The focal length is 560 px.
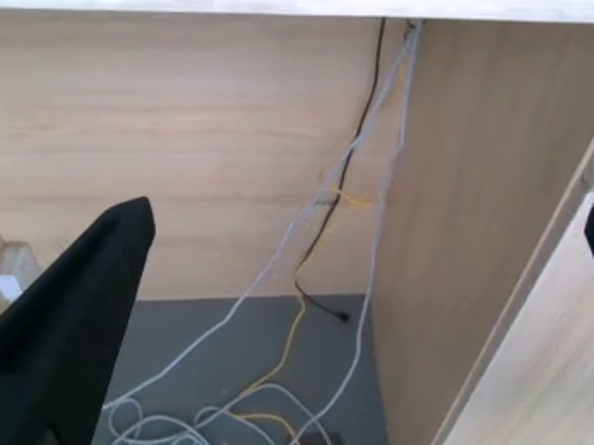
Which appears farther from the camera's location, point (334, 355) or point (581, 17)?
point (334, 355)

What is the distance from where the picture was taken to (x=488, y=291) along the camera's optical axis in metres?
0.592

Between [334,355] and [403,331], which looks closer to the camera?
[403,331]

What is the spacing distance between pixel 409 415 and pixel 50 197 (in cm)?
75.3

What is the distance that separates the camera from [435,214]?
77.6cm

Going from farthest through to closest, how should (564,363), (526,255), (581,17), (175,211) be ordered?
(175,211)
(564,363)
(526,255)
(581,17)

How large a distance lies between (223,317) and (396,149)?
561 millimetres

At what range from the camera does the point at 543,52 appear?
47.2 cm

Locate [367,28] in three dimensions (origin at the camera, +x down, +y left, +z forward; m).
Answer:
(-0.288, -0.106, 0.855)

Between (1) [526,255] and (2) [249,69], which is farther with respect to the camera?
(2) [249,69]

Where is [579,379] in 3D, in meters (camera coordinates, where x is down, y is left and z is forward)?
(0.179, -0.323, 0.631)

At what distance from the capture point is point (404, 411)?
0.964 m

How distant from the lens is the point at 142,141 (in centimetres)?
99.8

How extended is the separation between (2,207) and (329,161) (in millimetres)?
615

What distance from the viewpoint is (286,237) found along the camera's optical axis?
1.178m

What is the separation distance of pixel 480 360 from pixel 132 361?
81.9cm

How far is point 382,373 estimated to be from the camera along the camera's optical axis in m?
1.146

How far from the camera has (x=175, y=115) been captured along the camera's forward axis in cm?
96.1

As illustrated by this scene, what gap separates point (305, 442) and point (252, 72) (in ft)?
2.275

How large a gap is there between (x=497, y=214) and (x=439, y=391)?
1.014ft

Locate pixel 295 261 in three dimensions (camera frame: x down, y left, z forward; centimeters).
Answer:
(8.4, 0.1, 123.4)

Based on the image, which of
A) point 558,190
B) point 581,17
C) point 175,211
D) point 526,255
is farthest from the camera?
point 175,211

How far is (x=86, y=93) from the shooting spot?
92.9cm
